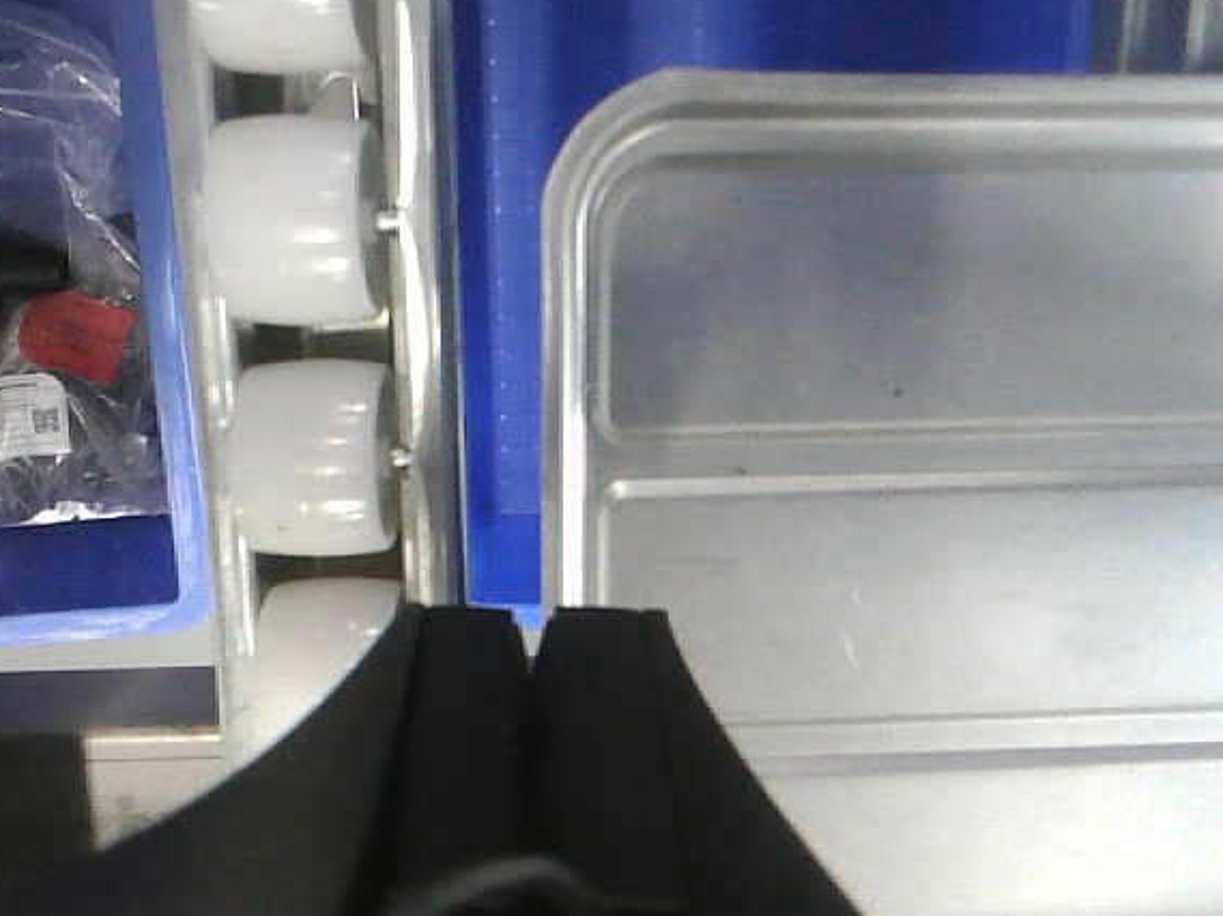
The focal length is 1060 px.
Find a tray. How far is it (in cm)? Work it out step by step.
Position in the image: (882, 525)
Edge pixels: (547, 544), (1209, 544)
Apparent size = 1209 - 547 = 662 px
Physical size: about 11.1 cm
Distance from the camera = focal length * physical size / apparent size = 1060 * 11.1 / 662 = 17.8 cm
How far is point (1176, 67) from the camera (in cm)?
21.5
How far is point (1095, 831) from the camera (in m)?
0.190
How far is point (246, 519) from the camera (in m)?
0.175
